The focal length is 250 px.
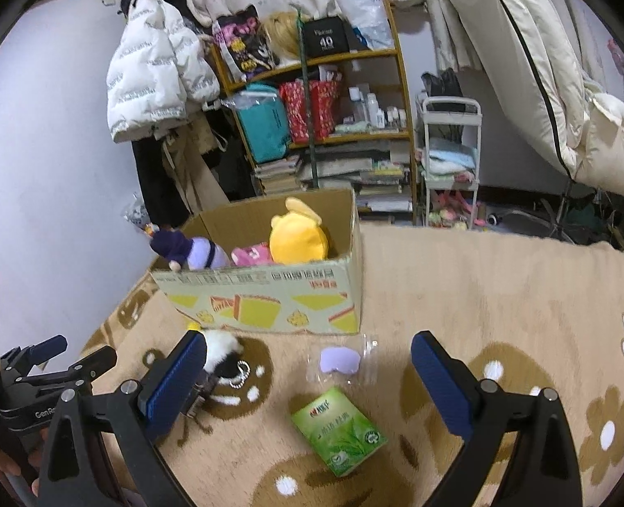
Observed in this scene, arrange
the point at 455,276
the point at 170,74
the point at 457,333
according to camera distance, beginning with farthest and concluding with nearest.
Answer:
the point at 170,74 → the point at 455,276 → the point at 457,333

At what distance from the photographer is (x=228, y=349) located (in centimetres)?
25.6

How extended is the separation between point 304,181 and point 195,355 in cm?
103.1

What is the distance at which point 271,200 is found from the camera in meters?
0.341

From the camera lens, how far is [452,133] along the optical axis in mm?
815

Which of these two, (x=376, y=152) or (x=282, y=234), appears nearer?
(x=282, y=234)

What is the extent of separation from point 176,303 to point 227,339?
9.2 cm

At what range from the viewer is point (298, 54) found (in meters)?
0.733

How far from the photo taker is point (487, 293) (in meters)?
0.266

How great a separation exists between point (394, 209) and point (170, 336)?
944 millimetres

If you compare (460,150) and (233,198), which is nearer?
(460,150)

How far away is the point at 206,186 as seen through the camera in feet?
3.456

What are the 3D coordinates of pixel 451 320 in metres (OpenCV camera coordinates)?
(0.163, 0.077, 0.256)

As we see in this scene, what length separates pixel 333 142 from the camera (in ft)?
2.990

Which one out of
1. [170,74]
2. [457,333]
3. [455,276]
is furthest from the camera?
[170,74]

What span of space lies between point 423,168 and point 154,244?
2.783 feet

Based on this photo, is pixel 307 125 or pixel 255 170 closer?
pixel 307 125

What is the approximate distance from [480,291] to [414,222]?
2.656 ft

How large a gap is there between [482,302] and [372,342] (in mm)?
151

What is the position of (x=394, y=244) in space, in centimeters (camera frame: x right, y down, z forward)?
(12.9, -1.4, 38.4)

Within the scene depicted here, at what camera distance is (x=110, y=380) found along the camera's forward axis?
10.68 inches

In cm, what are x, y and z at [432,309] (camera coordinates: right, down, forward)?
(14.5, 6.7, 27.5)

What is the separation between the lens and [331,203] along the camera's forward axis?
0.328 meters
